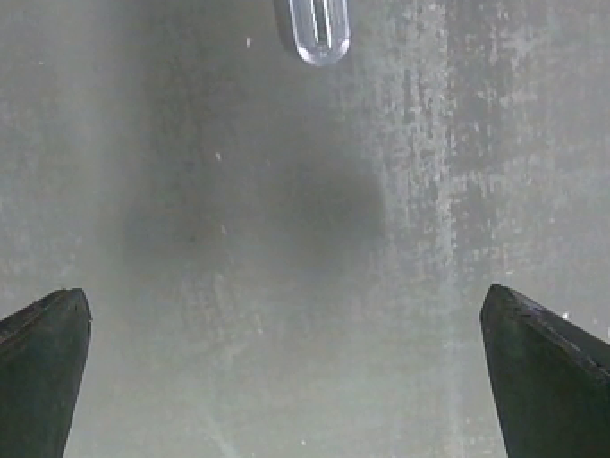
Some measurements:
At what distance from the camera does the point at <226, 315> appear? Give it in inches. Leave out the unit. 7.2
How far does the point at <322, 380> lie from the point of view of this shot? Give it in inches. Leave out the unit. 7.7
For this image, is the point at <401, 317> less than 14 in away from the camera? Yes
Which sits further from the lens, the point at <149, 65> or the point at <188, 435>? point at <188, 435>
How far is the point at <274, 380> from where the picture was taken? Give it in inches. Leave out the unit. 7.6
Are the camera and the point at <457, 435> separated by more than 20 in? No
How much distance lies between the point at <188, 435> and the point at <457, 435>, point to point? Give it in inches. Leave out the unit. 3.1
